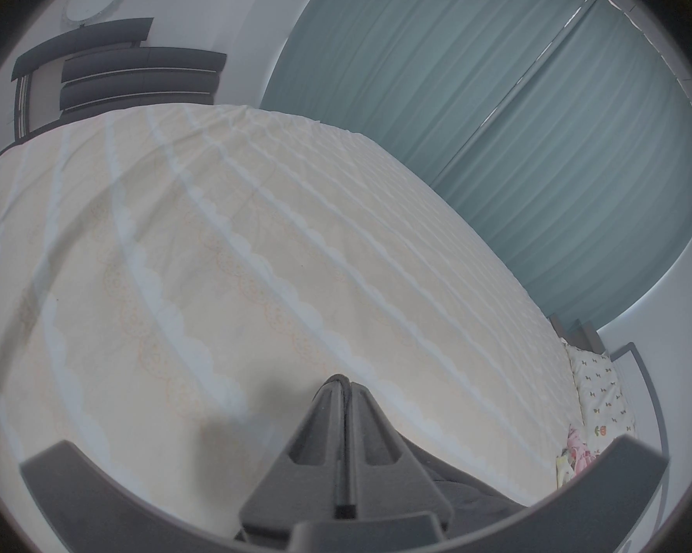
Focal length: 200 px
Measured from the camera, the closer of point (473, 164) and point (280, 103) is point (473, 164).
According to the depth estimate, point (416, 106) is 97.5 centimetres from the camera.
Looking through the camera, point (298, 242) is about 19.3 centimetres away.
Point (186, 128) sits 21.5 centimetres from the camera.
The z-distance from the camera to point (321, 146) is 43.7 centimetres.
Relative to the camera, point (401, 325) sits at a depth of 19.5 centimetres.
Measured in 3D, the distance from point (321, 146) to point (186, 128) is 30.2 centimetres.
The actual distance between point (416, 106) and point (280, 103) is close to 118.0 centimetres.
